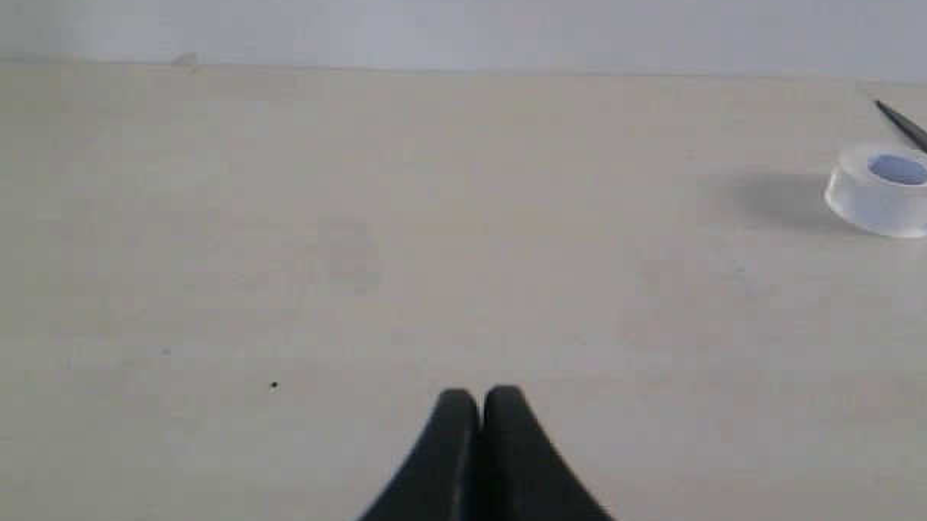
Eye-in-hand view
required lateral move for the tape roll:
right
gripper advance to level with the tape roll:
13.8in
